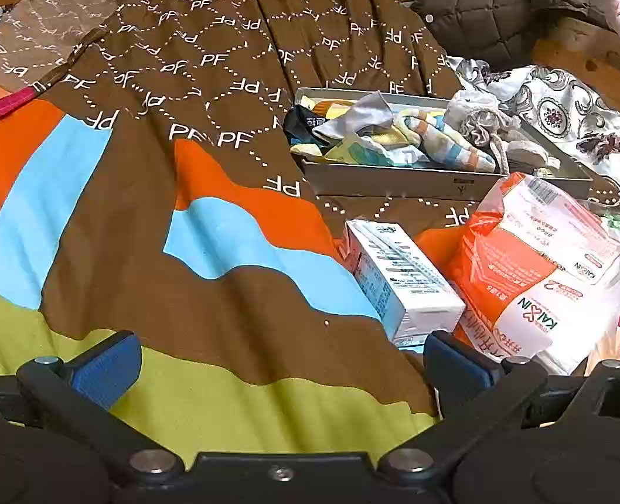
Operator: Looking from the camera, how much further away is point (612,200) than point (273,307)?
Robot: 7.5 inches
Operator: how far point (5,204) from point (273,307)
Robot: 6.6 inches
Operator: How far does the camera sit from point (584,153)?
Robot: 22.0 inches
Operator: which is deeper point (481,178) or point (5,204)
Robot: Point (481,178)
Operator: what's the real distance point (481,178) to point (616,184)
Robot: 9.9 inches
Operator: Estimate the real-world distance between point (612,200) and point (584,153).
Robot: 6.8 inches
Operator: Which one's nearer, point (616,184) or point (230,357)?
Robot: Point (230,357)
